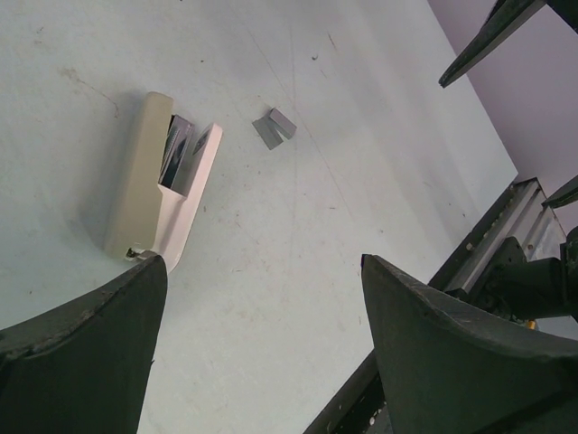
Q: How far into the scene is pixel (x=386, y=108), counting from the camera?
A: 17.6 in.
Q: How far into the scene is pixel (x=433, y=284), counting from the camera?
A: 16.1 in.
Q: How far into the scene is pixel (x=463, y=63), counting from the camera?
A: 7.8 in.
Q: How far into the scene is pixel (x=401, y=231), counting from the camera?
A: 15.4 in.
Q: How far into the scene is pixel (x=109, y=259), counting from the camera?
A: 8.2 in.
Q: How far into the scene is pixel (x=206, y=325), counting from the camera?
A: 9.1 in.
